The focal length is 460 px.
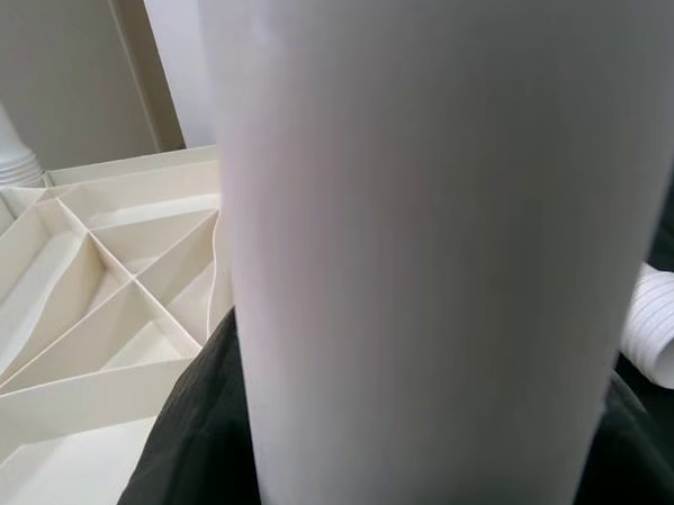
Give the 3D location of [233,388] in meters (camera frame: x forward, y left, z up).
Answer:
(0.066, 0.015, -0.020)

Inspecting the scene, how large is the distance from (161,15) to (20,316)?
315mm

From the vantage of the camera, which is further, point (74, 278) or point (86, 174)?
point (86, 174)

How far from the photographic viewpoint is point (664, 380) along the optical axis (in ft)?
0.645

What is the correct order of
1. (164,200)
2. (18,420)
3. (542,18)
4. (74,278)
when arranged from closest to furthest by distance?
(542,18) < (18,420) < (74,278) < (164,200)

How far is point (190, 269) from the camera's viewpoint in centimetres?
32.1

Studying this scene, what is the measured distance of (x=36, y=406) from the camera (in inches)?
8.66

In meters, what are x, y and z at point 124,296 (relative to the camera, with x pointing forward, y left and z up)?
(0.274, 0.127, -0.026)

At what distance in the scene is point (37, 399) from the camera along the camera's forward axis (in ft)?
0.716

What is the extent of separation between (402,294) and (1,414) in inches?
9.61

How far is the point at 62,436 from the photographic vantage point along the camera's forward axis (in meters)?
0.233

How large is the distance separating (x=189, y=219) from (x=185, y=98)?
191mm

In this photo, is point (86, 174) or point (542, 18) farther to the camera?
point (86, 174)

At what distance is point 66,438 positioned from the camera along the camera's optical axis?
0.763ft

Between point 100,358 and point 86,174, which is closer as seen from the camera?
point 100,358

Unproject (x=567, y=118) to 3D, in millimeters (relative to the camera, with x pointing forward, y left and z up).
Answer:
(44, -23, 13)

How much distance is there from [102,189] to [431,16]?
0.446 meters

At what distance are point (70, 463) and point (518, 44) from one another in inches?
10.18

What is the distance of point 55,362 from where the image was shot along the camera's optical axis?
0.763 feet

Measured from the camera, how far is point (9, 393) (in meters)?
0.213

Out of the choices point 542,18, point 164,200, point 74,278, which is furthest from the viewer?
point 164,200

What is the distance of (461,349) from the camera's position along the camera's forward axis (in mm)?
53

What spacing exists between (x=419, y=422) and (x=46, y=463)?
23.5 cm
